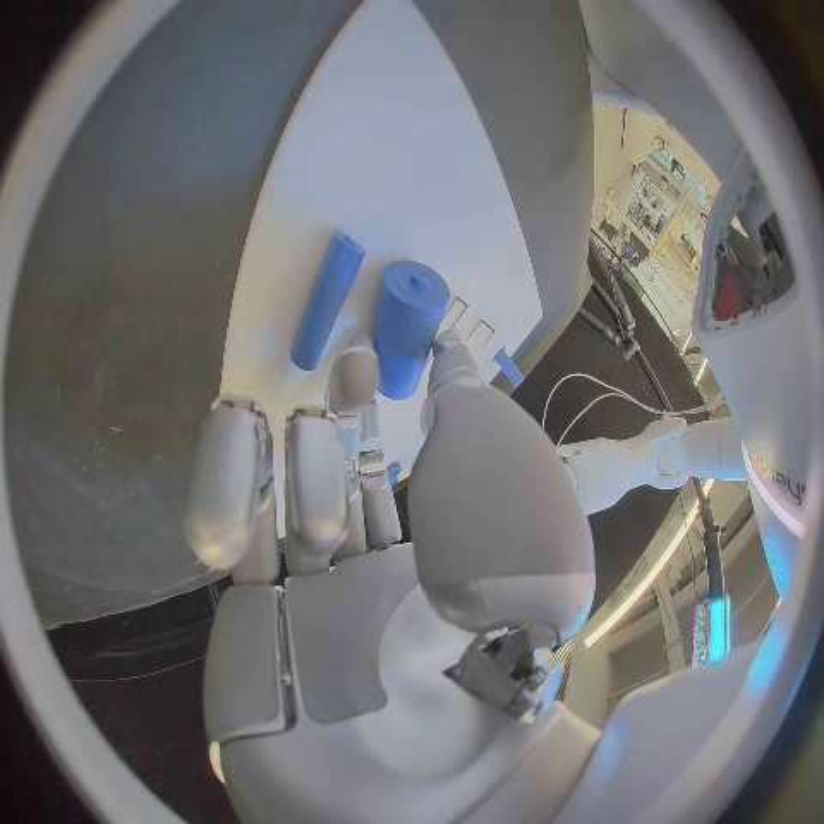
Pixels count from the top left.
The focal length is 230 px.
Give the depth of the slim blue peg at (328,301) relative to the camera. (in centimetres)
8.3 centimetres
